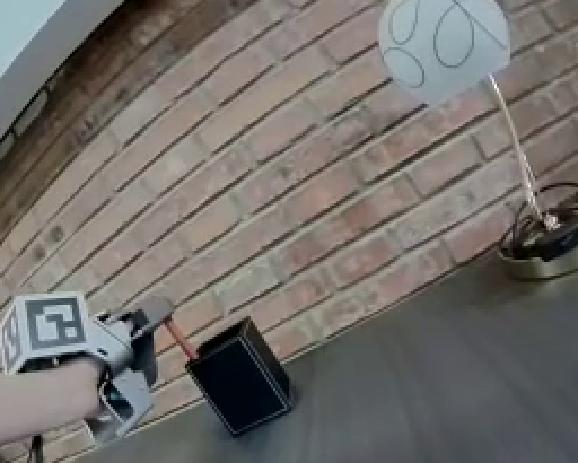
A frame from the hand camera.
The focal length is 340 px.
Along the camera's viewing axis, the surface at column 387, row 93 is 522mm out.
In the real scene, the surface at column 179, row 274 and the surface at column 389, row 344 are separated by 365mm, point to point.
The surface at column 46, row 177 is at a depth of 589mm.
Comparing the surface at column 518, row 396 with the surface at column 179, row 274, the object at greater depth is the surface at column 179, row 274.
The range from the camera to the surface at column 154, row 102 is 560mm.
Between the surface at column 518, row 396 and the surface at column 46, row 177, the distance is 792mm.
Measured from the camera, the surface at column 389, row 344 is 417mm away.
